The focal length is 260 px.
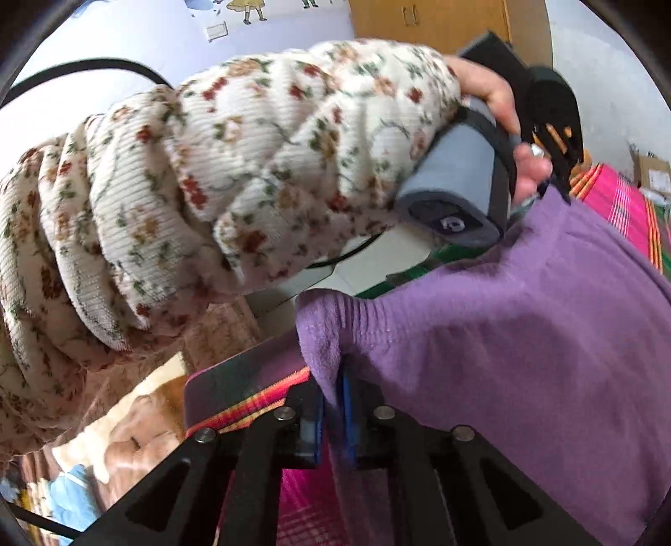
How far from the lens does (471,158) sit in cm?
7.6

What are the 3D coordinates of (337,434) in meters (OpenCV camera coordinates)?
(0.002, 0.051, 0.084)

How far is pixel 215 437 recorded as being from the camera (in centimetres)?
6.5

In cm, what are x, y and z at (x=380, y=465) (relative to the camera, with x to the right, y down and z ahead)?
(1.4, 5.2, 6.5)

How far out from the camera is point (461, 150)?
0.076m

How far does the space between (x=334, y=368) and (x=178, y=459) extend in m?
0.067

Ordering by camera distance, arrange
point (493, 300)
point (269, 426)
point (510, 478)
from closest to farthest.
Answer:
point (510, 478) → point (269, 426) → point (493, 300)

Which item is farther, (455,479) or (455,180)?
(455,180)

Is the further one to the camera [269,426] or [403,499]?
[269,426]

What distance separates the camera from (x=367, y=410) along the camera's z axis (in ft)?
0.262

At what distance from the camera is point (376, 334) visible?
115 millimetres

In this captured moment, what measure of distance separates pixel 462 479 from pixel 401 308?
83 mm

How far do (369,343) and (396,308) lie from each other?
2.2 cm

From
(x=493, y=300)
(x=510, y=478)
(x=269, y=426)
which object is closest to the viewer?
(x=510, y=478)

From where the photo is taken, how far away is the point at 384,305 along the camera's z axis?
121 mm

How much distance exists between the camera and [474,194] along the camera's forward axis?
0.248ft

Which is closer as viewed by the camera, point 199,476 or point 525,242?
point 199,476

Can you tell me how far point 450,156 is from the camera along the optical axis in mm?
78

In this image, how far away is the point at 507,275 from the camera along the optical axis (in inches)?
4.95

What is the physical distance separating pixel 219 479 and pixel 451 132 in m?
0.145

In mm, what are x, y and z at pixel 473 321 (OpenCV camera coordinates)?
(72, 14, 117)

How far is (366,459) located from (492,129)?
13.2 cm
